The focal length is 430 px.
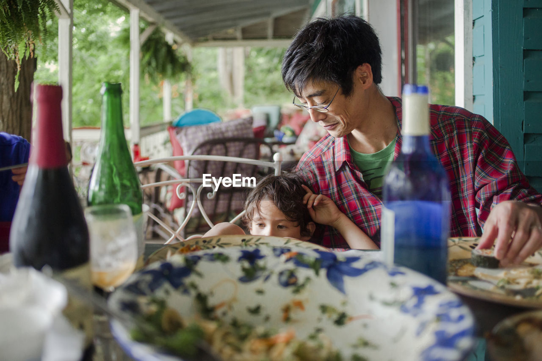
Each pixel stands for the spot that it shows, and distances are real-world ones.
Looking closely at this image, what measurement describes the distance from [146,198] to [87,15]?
2852mm

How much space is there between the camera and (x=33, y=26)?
5.24ft

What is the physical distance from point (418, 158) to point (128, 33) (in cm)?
525

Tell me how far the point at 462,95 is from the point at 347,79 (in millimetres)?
910

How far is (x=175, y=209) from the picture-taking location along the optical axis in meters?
2.93

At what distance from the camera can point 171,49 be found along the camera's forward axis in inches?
221

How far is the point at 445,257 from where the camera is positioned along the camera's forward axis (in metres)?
0.58

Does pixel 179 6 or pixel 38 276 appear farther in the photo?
pixel 179 6

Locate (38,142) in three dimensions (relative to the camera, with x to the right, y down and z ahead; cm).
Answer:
(-26, -4, 49)

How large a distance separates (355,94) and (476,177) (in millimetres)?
432

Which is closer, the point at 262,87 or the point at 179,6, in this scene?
the point at 179,6

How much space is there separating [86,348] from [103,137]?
339 mm

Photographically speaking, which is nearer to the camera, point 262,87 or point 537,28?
point 537,28

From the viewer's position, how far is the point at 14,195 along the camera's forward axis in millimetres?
1396

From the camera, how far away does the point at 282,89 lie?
13352 millimetres

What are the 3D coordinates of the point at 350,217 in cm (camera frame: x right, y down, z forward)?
(24, 11, 129)

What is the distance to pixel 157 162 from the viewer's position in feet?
5.07

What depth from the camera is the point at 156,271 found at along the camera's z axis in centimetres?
51

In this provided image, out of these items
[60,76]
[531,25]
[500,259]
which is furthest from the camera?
[60,76]

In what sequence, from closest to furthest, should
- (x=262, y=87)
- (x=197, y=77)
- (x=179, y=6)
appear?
(x=179, y=6), (x=197, y=77), (x=262, y=87)

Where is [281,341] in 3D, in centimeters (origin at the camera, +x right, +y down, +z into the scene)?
(1, 16, 42)

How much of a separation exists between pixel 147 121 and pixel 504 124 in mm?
8645

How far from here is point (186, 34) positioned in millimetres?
7492
